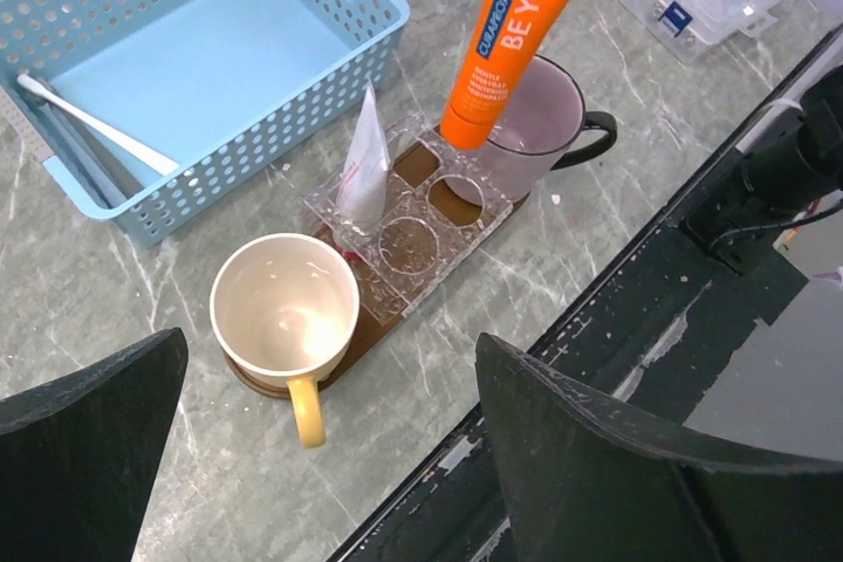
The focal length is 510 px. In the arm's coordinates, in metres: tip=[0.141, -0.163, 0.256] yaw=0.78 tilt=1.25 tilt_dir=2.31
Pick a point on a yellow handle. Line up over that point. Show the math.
Yellow handle: pixel (305, 395)
Going straight down, the gripper lands at: (314, 399)
Gap right in the image ≈ -0.005 m
Gap up in the image ≈ 0.002 m
Image right, in the arm's axes = (cos(yaw), sin(yaw)) = (cos(0.78), sin(0.78)) = (0.711, 0.703)
Image up, in the arm's axes = (-sin(yaw), cos(yaw)) = (-0.703, 0.711)
Move = gap right × image right + gap up × image up = -0.005 × (0.711, 0.703) + 0.002 × (-0.703, 0.711) = (-0.005, -0.002) m
Goal = tip + move = (0.141, -0.163) + (-0.005, -0.002) = (0.136, -0.165) m
Distance to move = √((-0.005)² + (-0.002)²) = 0.005 m
Lined up already (within 0.02 m)? 0.005 < 0.02, so yes
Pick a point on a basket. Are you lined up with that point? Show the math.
Basket: pixel (218, 76)
Going straight down, the gripper lands at: (314, 399)
Gap right in the image ≈ -0.095 m
Gap up in the image ≈ 0.306 m
Image right, in the arm's axes = (cos(yaw), sin(yaw)) = (cos(0.78), sin(0.78)) = (0.711, 0.703)
Image up, in the arm's axes = (-sin(yaw), cos(yaw)) = (-0.703, 0.711)
Move = gap right × image right + gap up × image up = -0.095 × (0.711, 0.703) + 0.306 × (-0.703, 0.711) = (-0.283, 0.151) m
Goal = tip + move = (0.141, -0.163) + (-0.283, 0.151) = (-0.142, -0.012) m
Distance to move = √((-0.283)² + 0.151²) = 0.321 m
Lined up (within 0.02 m)? 0.321 ≥ 0.02, so no
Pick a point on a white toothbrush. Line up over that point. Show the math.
White toothbrush: pixel (122, 141)
Going straight down, the gripper lands at: (314, 399)
Gap right in the image ≈ -0.166 m
Gap up in the image ≈ 0.223 m
Image right, in the arm's axes = (cos(yaw), sin(yaw)) = (cos(0.78), sin(0.78)) = (0.711, 0.703)
Image up, in the arm's axes = (-sin(yaw), cos(yaw)) = (-0.703, 0.711)
Move = gap right × image right + gap up × image up = -0.166 × (0.711, 0.703) + 0.223 × (-0.703, 0.711) = (-0.275, 0.042) m
Goal = tip + move = (0.141, -0.163) + (-0.275, 0.042) = (-0.134, -0.121) m
Distance to move = √((-0.275)² + 0.042²) = 0.278 m
Lined up already (within 0.02 m)? 0.278 ≥ 0.02, so no
